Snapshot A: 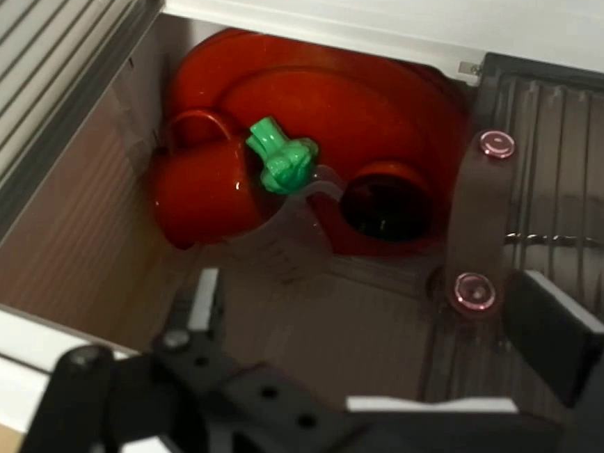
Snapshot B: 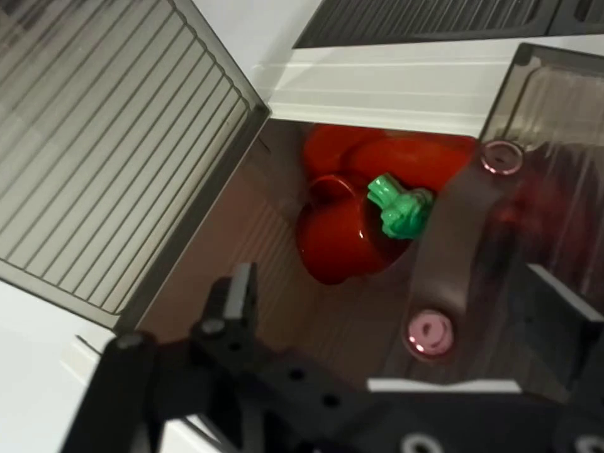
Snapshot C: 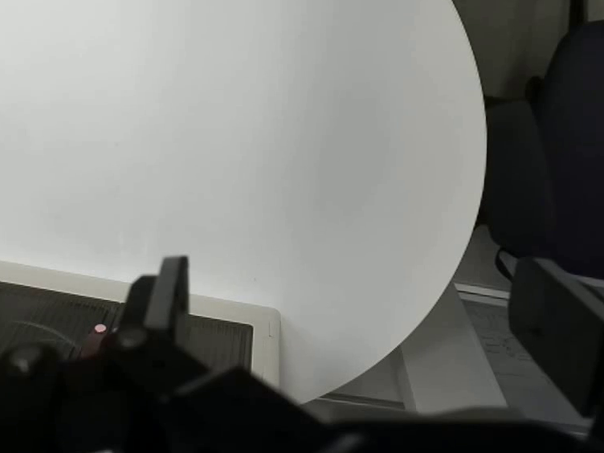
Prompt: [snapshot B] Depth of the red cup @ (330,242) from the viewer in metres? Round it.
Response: About 0.45 m

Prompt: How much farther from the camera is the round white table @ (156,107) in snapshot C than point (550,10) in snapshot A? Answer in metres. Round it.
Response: 0.48 m

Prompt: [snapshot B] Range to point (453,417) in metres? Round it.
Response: About 0.09 m

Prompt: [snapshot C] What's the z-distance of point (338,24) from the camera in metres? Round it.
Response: About 0.71 m

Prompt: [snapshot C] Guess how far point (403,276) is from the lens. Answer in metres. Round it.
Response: About 0.92 m

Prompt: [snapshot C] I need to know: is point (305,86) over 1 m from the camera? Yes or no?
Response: No

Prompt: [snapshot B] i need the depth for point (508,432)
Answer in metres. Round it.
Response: About 0.09 m

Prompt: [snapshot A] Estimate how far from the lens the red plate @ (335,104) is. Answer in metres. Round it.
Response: About 0.38 m

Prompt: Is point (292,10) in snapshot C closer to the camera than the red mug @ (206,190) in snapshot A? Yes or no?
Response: No

